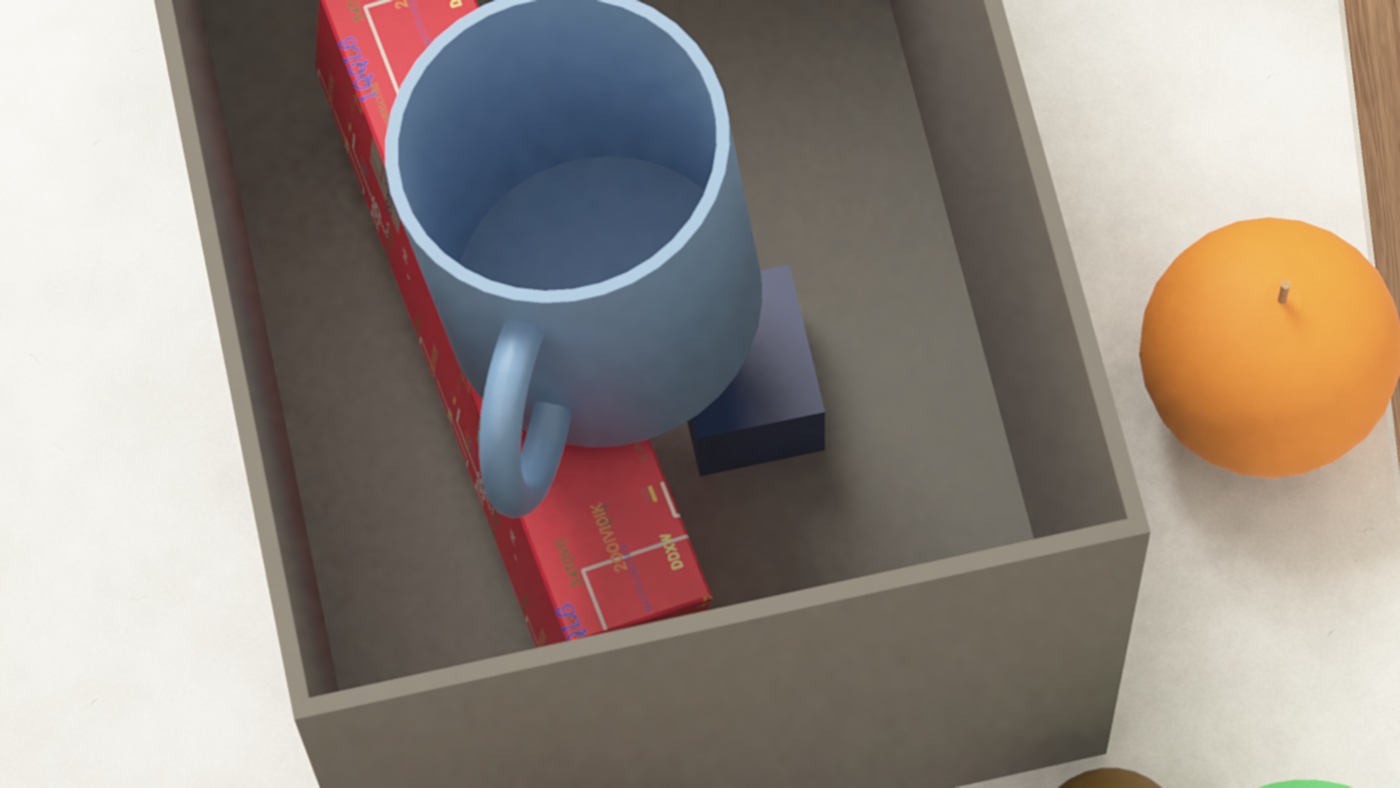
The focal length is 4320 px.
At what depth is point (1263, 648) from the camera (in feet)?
3.792

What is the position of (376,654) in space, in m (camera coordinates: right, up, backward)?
(-0.087, -0.070, -1.159)

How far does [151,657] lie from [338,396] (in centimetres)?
8.9

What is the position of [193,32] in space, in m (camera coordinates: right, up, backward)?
(-0.133, 0.095, -1.135)

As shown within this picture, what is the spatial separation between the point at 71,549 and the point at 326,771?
18.6cm

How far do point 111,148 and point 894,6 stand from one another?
225 millimetres

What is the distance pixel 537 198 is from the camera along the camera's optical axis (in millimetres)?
1127

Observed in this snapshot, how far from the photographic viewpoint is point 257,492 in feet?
3.275

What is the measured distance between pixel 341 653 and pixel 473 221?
0.126 meters

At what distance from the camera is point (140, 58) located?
48.49 inches

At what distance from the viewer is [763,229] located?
1.203 m

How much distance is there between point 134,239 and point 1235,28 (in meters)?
0.317

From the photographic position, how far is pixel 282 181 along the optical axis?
3.978ft

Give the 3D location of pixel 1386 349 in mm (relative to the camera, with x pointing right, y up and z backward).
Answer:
(180, 12, -1133)

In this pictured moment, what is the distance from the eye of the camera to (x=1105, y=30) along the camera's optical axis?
1.226 meters

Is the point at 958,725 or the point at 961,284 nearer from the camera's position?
the point at 958,725

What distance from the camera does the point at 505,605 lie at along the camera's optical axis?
45.79 inches

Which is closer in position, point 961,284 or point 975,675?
point 975,675

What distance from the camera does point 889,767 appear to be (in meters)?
1.113

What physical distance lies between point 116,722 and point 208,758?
1.07 inches
